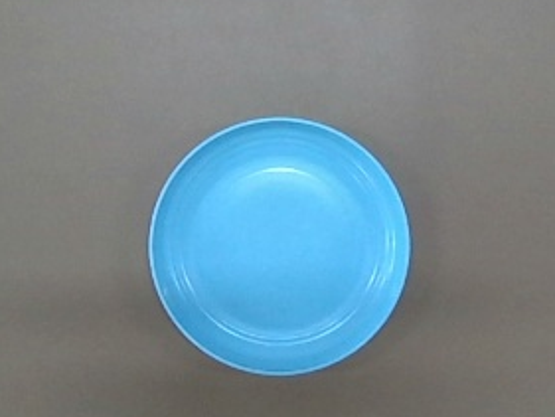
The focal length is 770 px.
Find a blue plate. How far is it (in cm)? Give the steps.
Position in the image: (281, 232)
Edge pixels: (149, 247), (409, 247)
Apparent size = 409 - 149 = 260 px
Actual size ≈ 19.7 cm
Depth = focal length * actual size / apparent size = 770 * 19.7 / 260 = 58.3 cm
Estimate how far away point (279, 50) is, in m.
0.595
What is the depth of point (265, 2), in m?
0.593
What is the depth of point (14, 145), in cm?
59.5
